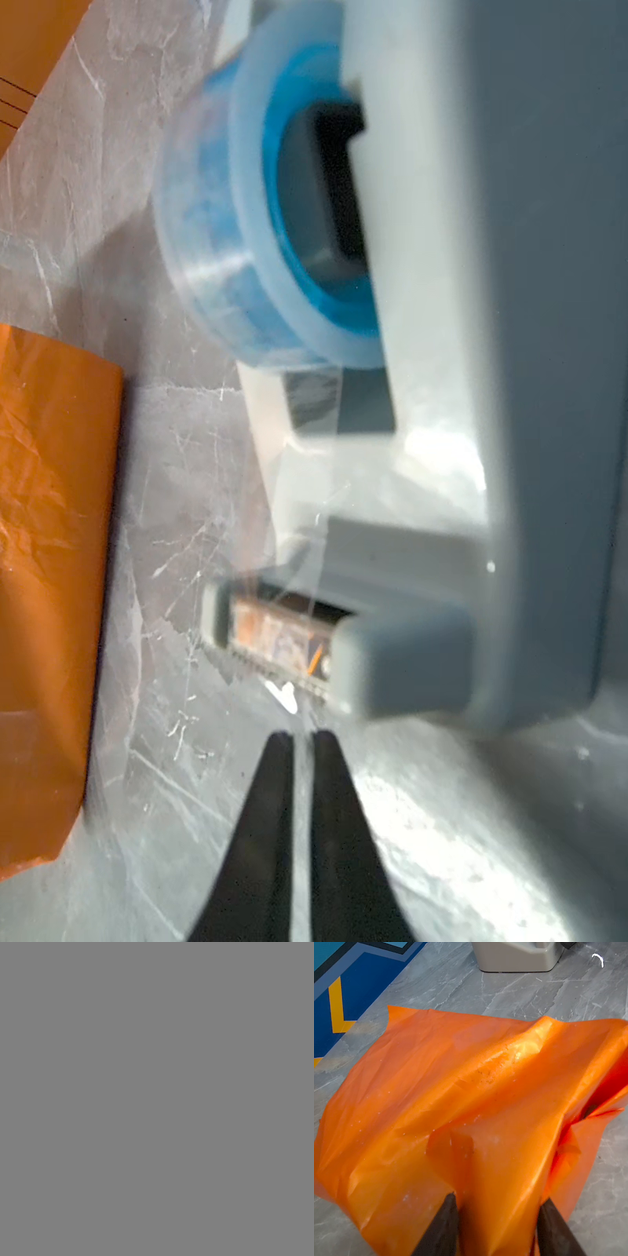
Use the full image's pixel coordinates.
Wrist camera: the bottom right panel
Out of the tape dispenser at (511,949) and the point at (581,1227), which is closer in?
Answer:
That's the point at (581,1227).
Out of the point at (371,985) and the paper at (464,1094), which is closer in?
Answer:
That's the paper at (464,1094).
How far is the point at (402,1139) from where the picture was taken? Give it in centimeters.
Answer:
Somewhere near 12.5 centimeters.
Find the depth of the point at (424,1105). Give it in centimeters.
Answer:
It's 12.5 centimeters away.
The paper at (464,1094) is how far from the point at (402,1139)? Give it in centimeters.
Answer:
Looks like 4.0 centimeters.
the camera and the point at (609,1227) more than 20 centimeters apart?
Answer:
No.
